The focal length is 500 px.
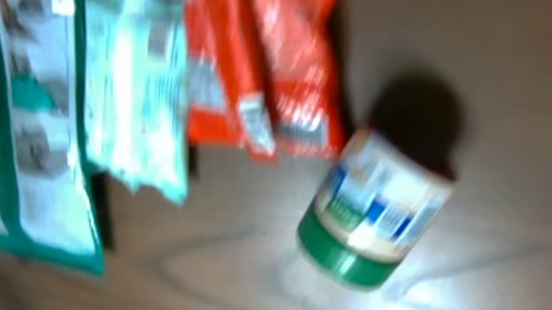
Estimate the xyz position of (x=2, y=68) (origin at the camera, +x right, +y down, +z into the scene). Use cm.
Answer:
(-18.6, -5.8, 37.4)

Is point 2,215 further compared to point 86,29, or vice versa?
point 2,215

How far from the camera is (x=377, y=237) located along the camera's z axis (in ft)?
0.879

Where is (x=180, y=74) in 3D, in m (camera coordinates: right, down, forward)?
(-0.058, -0.050, 0.327)

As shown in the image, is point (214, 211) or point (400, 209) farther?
point (214, 211)

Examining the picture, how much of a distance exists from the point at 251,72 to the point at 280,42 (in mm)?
24

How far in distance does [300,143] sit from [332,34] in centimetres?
7.0

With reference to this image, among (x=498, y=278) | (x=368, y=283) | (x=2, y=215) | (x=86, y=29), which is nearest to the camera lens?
(x=368, y=283)

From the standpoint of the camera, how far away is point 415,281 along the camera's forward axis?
337mm

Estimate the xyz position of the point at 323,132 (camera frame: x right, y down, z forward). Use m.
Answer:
(0.030, -0.013, 0.304)

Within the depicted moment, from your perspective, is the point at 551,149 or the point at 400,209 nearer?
the point at 400,209

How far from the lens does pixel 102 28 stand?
340 mm

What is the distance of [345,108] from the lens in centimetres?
32.3

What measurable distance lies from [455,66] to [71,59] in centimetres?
24.7

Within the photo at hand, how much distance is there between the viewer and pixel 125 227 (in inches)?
15.88

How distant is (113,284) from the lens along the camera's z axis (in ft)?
1.388

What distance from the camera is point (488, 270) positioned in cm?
31.8

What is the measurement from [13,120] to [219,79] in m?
0.176

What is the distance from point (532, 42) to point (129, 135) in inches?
10.26

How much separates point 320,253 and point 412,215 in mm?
58

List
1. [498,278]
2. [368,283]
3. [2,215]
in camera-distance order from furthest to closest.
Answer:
[2,215] → [498,278] → [368,283]

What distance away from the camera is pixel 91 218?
385 mm

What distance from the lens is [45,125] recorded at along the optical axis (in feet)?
1.203
